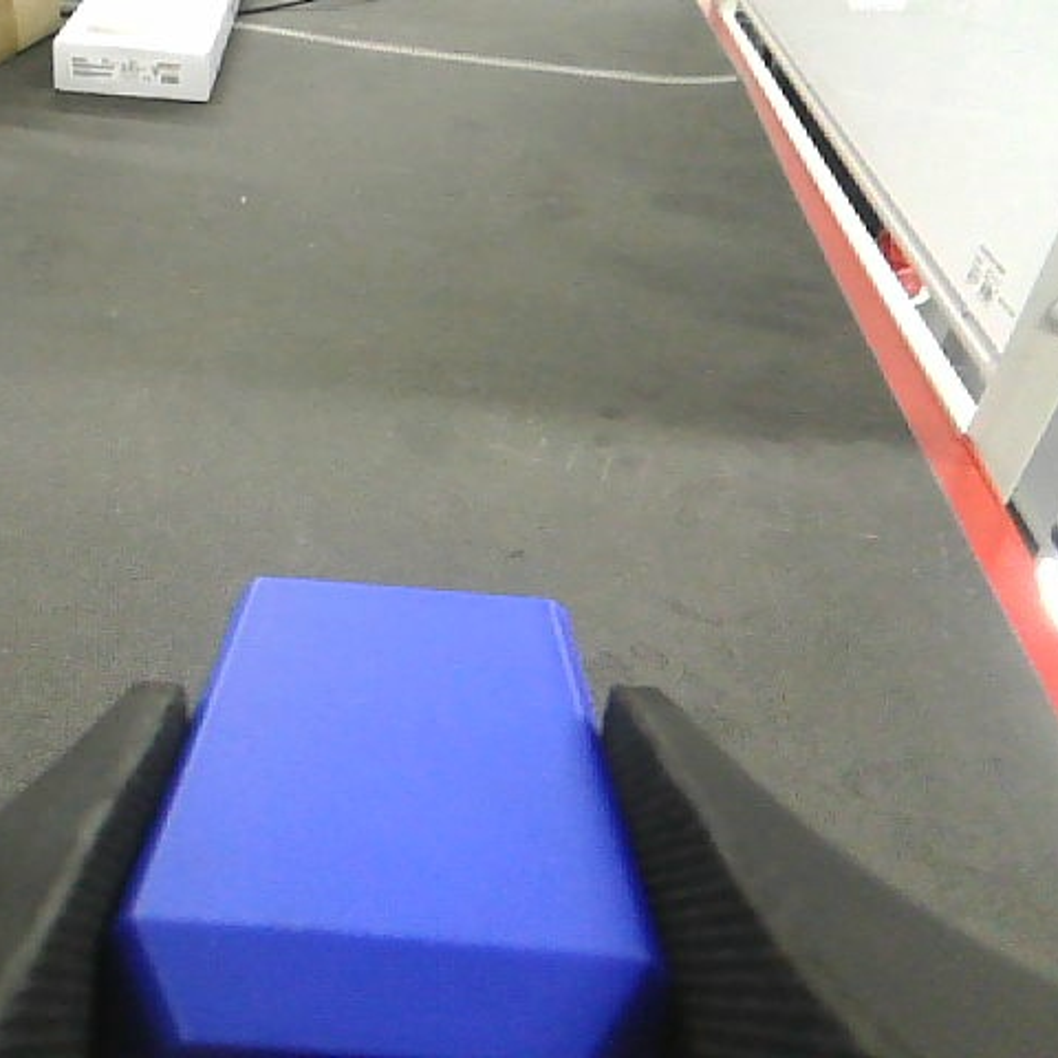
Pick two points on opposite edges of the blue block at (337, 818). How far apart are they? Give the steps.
Physical size ~ 4.3 cm
Endpoints: (167, 814), (621, 825)
Size in pixels = sqrt((621 - 167)**2 + (825 - 814)**2) = 454 px
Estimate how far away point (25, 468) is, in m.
0.55
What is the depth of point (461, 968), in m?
0.09
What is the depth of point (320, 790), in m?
0.10
